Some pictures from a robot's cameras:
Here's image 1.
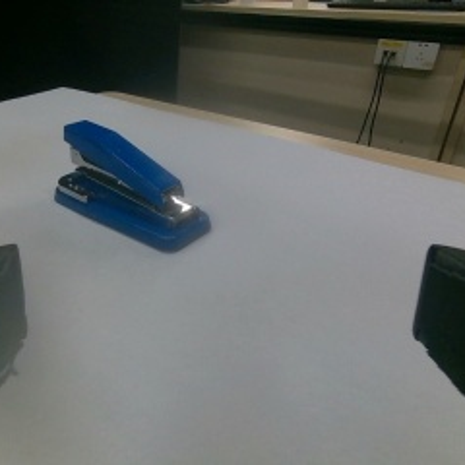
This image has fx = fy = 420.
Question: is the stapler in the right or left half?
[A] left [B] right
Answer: [A]

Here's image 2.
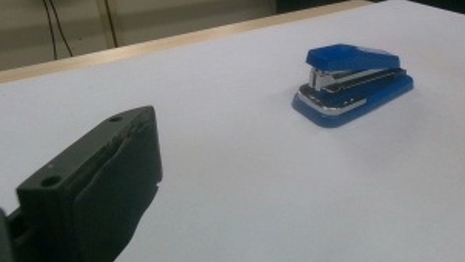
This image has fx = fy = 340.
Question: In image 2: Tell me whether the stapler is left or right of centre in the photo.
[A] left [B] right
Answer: [B]

